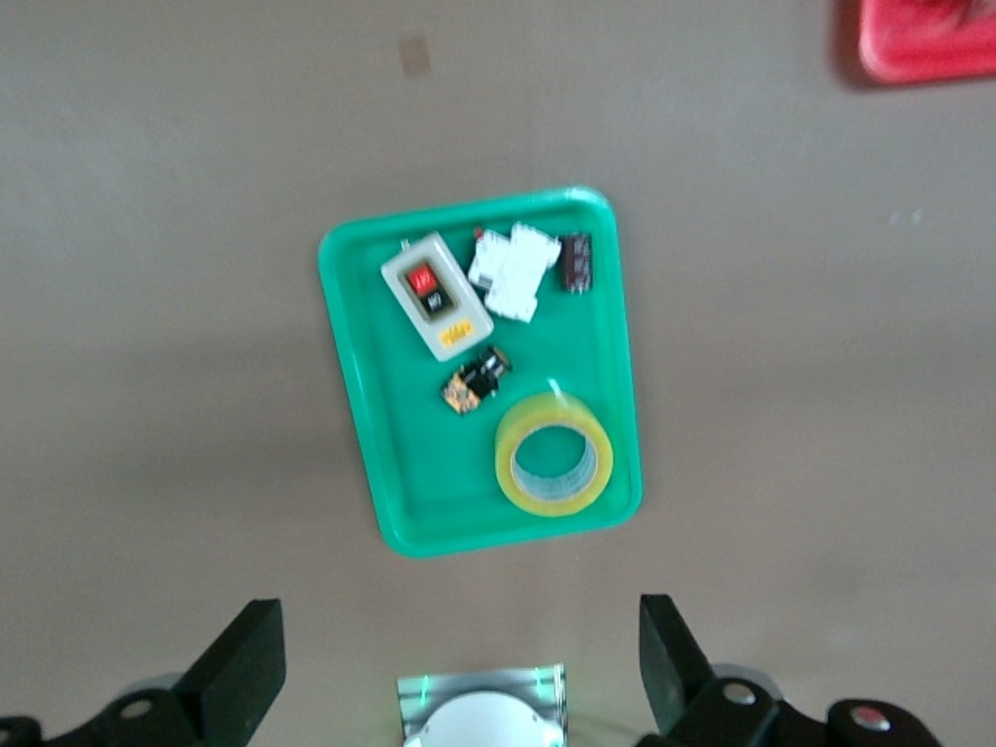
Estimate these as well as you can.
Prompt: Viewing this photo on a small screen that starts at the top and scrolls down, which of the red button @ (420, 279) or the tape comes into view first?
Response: The red button

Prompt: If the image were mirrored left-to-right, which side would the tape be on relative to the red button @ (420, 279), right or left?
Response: Left

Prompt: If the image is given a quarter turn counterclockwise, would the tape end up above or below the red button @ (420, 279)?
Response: Above

